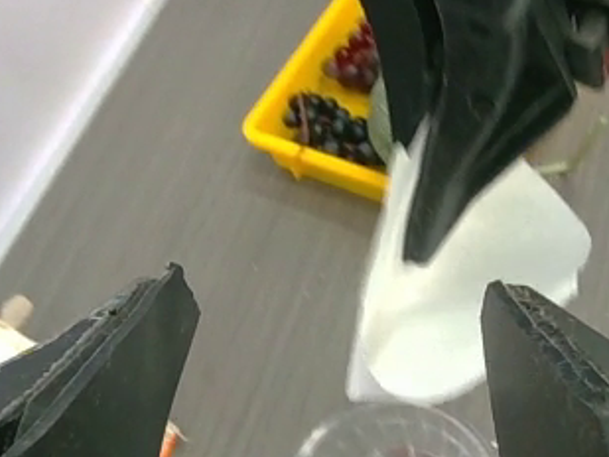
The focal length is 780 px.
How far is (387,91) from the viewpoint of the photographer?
233 mm

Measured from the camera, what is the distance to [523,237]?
0.27 metres

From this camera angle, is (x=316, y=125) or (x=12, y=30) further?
(x=12, y=30)

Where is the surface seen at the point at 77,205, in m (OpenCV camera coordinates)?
(-0.230, -0.024, 0.801)

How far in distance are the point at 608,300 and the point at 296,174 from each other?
0.975 ft

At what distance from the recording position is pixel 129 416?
12.0cm

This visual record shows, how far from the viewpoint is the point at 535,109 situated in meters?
0.25

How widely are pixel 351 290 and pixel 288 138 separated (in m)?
0.17

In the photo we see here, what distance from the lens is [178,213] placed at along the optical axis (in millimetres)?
760

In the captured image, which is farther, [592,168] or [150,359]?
[592,168]

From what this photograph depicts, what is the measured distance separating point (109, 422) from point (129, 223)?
678 millimetres

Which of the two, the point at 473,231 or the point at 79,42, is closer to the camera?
the point at 473,231

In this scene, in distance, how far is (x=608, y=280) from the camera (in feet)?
1.98

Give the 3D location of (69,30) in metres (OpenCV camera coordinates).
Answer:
(-0.256, -0.217, 0.854)

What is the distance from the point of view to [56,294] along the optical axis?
748mm

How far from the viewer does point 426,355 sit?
0.24 metres

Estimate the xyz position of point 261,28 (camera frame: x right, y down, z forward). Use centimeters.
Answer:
(-4.8, -22.6, 86.9)

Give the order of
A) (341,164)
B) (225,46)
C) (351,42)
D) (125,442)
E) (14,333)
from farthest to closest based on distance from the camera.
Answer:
(225,46), (351,42), (341,164), (14,333), (125,442)

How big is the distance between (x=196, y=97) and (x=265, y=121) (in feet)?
0.49

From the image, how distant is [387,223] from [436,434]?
0.18 m

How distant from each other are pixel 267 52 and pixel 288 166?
184 mm

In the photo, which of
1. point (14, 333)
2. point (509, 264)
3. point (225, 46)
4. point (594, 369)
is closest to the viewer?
point (594, 369)

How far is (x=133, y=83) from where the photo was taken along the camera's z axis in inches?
34.56
